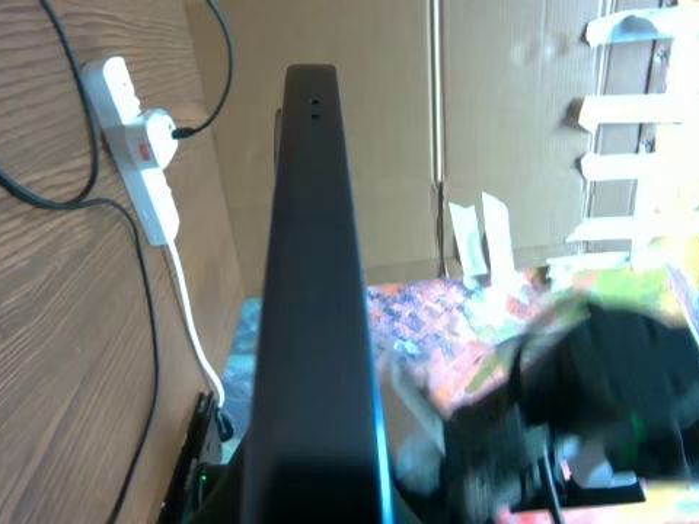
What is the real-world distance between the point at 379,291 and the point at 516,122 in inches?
17.82

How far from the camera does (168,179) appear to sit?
0.633 metres

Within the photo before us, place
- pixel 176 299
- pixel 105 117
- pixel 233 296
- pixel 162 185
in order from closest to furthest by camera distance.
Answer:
1. pixel 105 117
2. pixel 162 185
3. pixel 176 299
4. pixel 233 296

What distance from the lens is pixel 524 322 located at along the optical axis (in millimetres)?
1163

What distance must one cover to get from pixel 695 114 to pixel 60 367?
1.151 metres

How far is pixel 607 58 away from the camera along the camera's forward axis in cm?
90.7

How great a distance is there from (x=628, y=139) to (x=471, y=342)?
551 millimetres

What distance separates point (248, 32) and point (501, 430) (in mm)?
806

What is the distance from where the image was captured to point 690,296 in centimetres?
116.6

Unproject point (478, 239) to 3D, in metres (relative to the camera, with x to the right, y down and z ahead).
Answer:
(0.277, -0.049, 1.051)

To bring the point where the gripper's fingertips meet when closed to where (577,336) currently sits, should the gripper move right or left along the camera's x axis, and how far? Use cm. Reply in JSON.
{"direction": "right", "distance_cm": 11.8}

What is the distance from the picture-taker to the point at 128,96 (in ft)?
1.528

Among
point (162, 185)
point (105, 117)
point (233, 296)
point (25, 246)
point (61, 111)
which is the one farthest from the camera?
point (233, 296)

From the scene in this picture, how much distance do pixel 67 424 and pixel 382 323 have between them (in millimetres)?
850

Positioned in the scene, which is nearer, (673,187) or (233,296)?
(233,296)

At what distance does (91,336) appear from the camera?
38.9 centimetres

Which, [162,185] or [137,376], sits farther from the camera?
[162,185]

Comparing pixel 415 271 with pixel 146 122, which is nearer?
pixel 146 122

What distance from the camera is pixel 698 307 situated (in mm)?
1179

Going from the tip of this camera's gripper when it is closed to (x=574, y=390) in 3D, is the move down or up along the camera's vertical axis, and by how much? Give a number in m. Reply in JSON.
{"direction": "down", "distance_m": 0.028}

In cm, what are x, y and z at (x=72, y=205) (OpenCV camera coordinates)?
(-23.3, -4.7, 38.0)

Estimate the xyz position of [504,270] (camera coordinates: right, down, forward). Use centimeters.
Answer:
(34.6, 1.8, 109.2)

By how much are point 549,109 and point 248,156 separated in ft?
1.948

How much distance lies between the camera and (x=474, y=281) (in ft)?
3.631

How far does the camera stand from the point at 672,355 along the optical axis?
231 millimetres

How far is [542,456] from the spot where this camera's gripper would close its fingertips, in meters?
0.230

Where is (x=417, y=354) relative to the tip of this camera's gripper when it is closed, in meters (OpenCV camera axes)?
(0.174, 0.195, 1.094)
